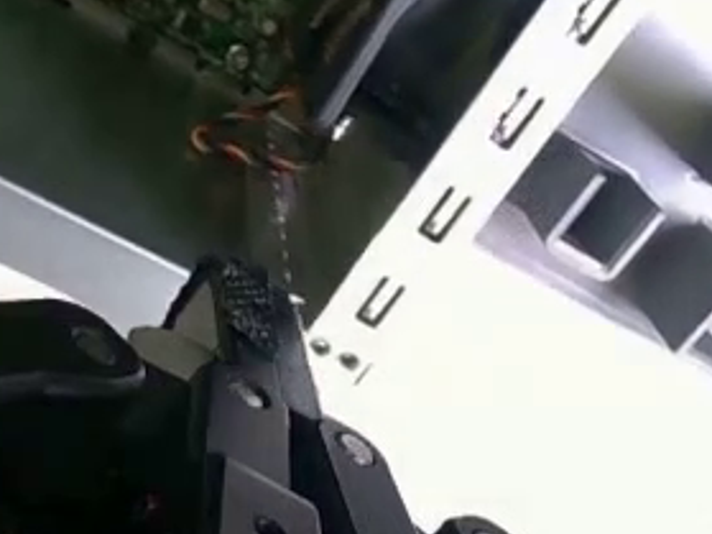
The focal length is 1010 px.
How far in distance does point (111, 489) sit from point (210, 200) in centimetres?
15.7

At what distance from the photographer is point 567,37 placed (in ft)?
0.621

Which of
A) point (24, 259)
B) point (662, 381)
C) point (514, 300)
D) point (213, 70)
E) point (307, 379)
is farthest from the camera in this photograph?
point (662, 381)

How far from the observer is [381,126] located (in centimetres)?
21.8

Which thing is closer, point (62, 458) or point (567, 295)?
point (62, 458)

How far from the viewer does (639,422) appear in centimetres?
44.8

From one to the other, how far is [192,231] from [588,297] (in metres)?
0.220

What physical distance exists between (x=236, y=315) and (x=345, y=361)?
75mm

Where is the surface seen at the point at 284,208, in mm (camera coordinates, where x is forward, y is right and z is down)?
(277, -20, -16)

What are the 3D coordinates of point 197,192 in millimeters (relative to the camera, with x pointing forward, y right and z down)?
(258, -41, -19)

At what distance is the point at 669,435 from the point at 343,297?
28.9 centimetres

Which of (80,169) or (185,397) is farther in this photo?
(80,169)

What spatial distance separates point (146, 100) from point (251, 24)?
57mm

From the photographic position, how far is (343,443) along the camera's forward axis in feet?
0.405

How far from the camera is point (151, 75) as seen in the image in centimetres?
32.7

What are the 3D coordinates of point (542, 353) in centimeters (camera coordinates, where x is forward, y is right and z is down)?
(42.5, 7.4, 3.6)

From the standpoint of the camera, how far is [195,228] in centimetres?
23.7

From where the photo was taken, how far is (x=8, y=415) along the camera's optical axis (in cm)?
9.3

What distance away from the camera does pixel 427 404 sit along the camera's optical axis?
430mm

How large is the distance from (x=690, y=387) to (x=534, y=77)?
0.935 ft

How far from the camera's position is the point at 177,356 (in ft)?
0.422

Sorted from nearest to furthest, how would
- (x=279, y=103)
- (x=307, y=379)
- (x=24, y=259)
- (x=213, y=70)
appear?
(x=307, y=379) < (x=24, y=259) < (x=279, y=103) < (x=213, y=70)

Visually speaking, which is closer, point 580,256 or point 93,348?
point 93,348
